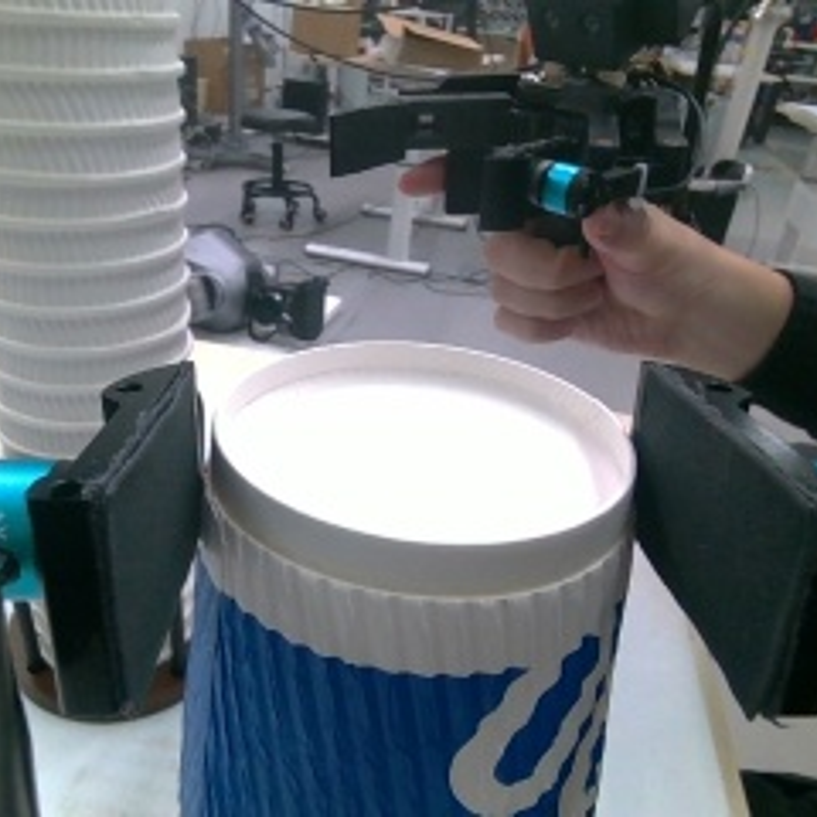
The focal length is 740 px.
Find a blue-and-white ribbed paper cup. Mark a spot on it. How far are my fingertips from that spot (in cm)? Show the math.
Where the fingertips would meet: at (413, 456), depth ≈ 11.4 cm
Blue-and-white ribbed paper cup: at (413, 570), depth ≈ 8.0 cm
Ahead = object depth − fingertip depth = 8.0 − 11.4 = -3.4 cm
Right of the fingertips ≈ -0.3 cm
Down from the fingertips ≈ 1.0 cm
Straight-line distance = √(ahead² + right² + down²) = √((-3.4)² + (-0.3)² + 1.0²) = 3.6 cm
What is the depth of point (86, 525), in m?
0.071
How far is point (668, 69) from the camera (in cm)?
28.5
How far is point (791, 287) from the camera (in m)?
0.347
